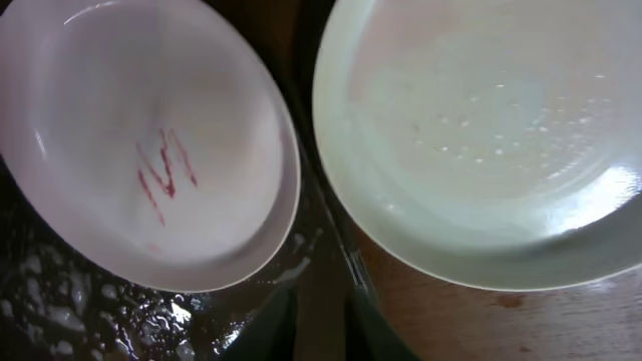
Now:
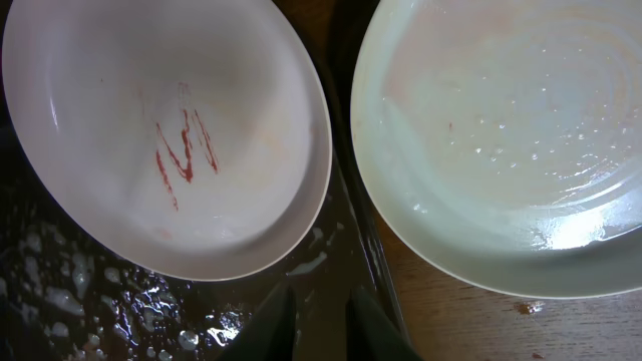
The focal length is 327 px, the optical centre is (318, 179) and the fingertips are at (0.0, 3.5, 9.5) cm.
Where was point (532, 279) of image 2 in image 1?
[511, 271]
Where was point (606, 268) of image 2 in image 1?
[581, 256]
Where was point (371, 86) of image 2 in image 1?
[334, 93]
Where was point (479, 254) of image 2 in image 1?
[456, 250]
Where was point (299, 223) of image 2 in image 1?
[278, 230]
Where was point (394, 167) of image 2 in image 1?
[365, 170]
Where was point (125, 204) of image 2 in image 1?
[114, 222]
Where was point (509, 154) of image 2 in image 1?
[474, 151]
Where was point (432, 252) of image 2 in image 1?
[408, 252]
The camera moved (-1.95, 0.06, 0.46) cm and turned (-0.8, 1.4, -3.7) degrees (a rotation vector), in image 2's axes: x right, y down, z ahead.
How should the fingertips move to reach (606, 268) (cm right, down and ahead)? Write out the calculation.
Match in image 1: (581, 256)
Lens distortion: small
With the camera's turn undone = (581, 256) rotated by (0.8, -1.4, 3.7) degrees = (562, 266)
Disparity in x = 562 - 606 = -44 px
Pixels from centre = 562 - 318 = 244 px
Depth = (focal length * move right - pixels from centre * move ahead) / disparity = (327 * (-1.95) - 244 * 0.46) / (-44) = (-637.65 - 112.24) / (-44) = -749.89 / (-44) = 17.0 cm
Right of the camera: about 15.2 cm
Down from the camera: about 4.7 cm
Offset = (right, down, depth) - fingertips = (15.2, 4.7, 17.0) - (0.0, 3.5, 9.5) = (15.2, 1.2, 7.5) cm
Would closing now pinch that exact spot? no
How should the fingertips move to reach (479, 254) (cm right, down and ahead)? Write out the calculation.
Match in image 1: (456, 250)
Lens distortion: small
With the camera's turn undone = (456, 250) rotated by (0.8, -1.4, 3.7) degrees = (442, 253)
Disparity in x = 442 - 479 = -37 px
Pixels from centre = 442 - 318 = 124 px
Depth = (focal length * move right - pixels from centre * move ahead) / disparity = (327 * (-1.95) - 124 * 0.46) / (-37) = (-637.65 - 57.04) / (-37) = -694.69 / (-37) = 18.8 cm
Right of the camera: about 9.4 cm
Down from the camera: about 4.4 cm
Offset = (right, down, depth) - fingertips = (9.4, 4.4, 18.8) - (0.0, 3.5, 9.5) = (9.4, 0.9, 9.3) cm
Would closing now pinch that exact spot? no
